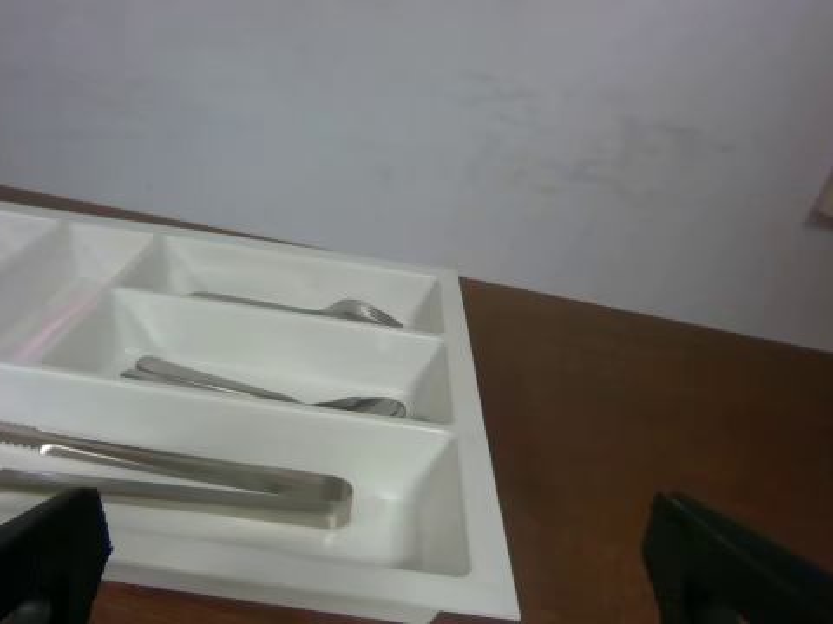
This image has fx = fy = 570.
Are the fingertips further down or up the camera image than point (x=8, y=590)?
up
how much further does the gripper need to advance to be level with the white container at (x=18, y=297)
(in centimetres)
31
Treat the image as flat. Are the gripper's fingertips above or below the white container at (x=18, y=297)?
below
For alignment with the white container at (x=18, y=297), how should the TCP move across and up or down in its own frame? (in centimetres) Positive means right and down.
[-27, 10]
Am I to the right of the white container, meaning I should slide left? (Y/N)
Y
